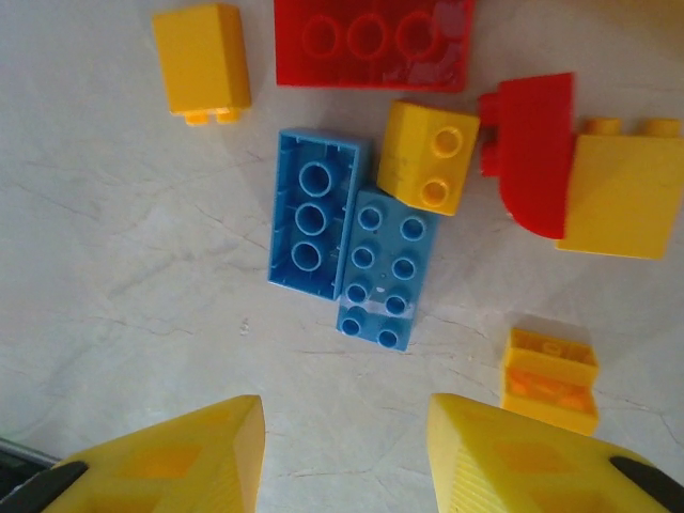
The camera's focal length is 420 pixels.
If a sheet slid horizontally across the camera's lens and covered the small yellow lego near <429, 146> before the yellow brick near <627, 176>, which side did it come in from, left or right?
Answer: left
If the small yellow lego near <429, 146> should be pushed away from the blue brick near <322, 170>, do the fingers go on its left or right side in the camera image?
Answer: left
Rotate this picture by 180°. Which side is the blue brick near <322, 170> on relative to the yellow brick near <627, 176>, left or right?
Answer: right
